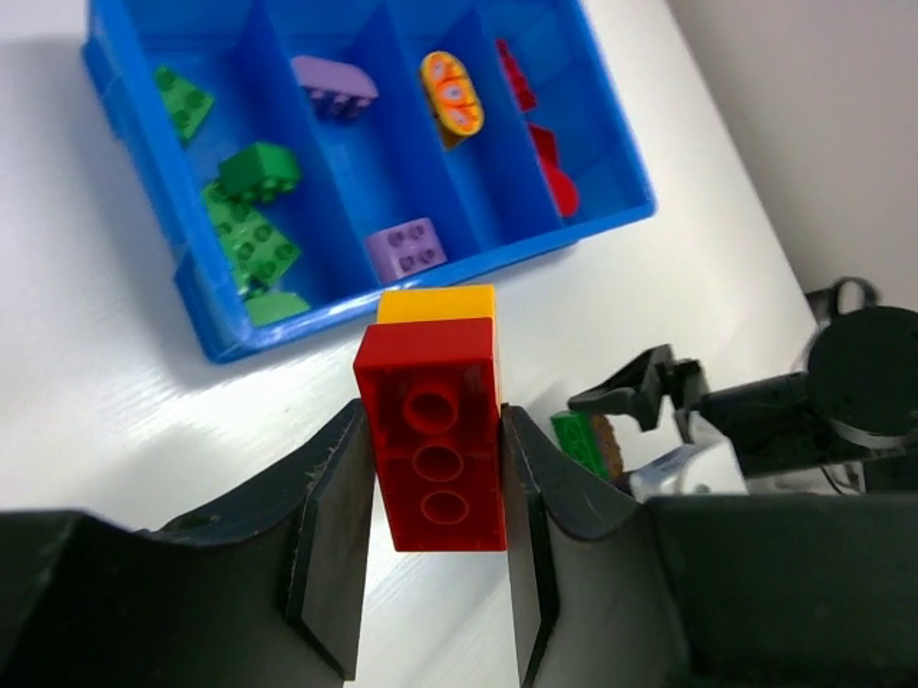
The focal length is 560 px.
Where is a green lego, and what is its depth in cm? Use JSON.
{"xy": [263, 171], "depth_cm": 30.4}
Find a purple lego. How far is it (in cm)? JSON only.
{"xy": [342, 92], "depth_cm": 35.3}
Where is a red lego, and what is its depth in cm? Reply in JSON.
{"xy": [425, 373], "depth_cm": 12.9}
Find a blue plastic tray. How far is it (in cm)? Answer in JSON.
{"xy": [377, 172], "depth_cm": 39.4}
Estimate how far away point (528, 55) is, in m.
0.477
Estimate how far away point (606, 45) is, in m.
0.598
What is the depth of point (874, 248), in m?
0.721
